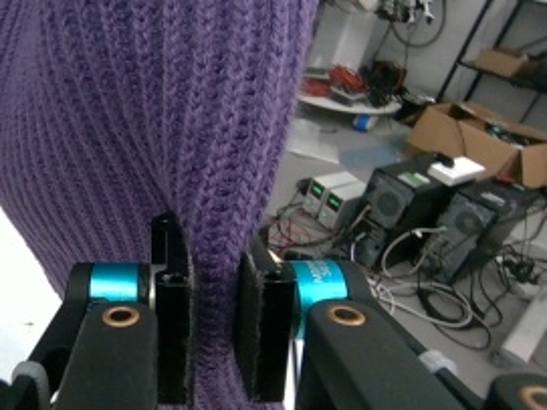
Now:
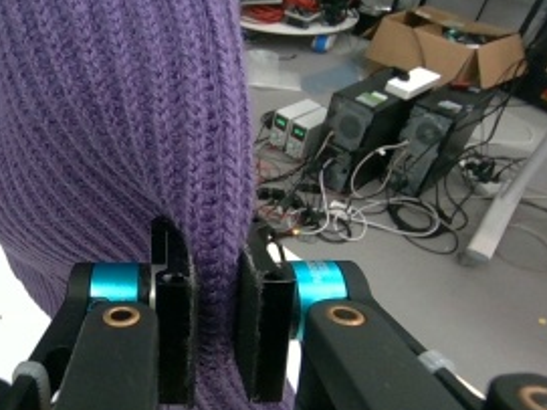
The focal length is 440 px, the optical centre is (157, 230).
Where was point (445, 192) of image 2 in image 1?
[479, 286]
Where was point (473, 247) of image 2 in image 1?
[507, 347]
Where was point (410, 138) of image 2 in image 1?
[448, 224]
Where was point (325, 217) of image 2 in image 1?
hidden
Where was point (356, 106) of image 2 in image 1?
[397, 184]
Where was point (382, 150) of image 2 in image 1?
[418, 232]
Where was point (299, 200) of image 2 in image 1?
hidden
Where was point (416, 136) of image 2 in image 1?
[455, 223]
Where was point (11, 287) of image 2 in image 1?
[46, 296]
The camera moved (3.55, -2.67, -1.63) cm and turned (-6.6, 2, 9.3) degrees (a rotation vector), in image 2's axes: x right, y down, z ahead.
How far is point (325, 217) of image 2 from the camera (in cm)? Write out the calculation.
In image 1: hidden, so can't triangulate
Depth by eye ≈ 153.7 cm
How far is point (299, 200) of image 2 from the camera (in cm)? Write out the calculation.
In image 1: hidden, so can't triangulate
Depth by eye ≈ 159.2 cm
